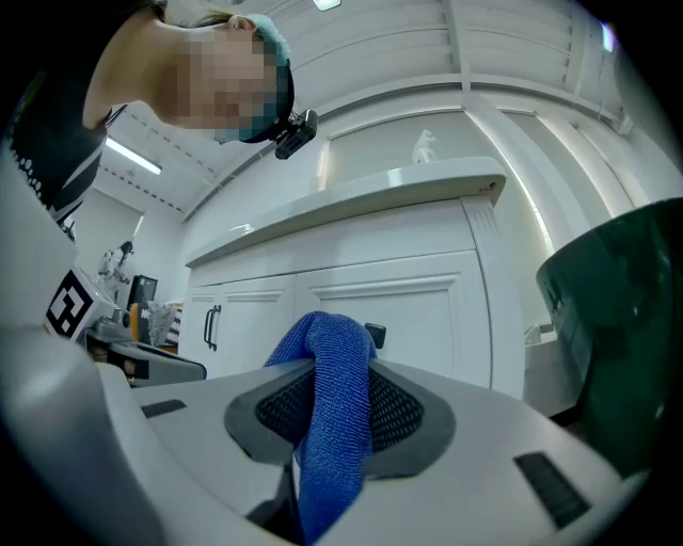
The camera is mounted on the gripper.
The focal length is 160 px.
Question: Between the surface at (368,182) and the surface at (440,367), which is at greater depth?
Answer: surface at (368,182)

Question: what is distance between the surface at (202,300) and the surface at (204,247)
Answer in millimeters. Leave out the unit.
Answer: 184

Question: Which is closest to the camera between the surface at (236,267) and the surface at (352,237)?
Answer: surface at (352,237)

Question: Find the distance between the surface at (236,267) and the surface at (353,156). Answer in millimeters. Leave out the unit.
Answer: 1464

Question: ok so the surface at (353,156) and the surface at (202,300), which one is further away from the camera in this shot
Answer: surface at (353,156)

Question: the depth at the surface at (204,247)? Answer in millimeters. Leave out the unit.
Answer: 465

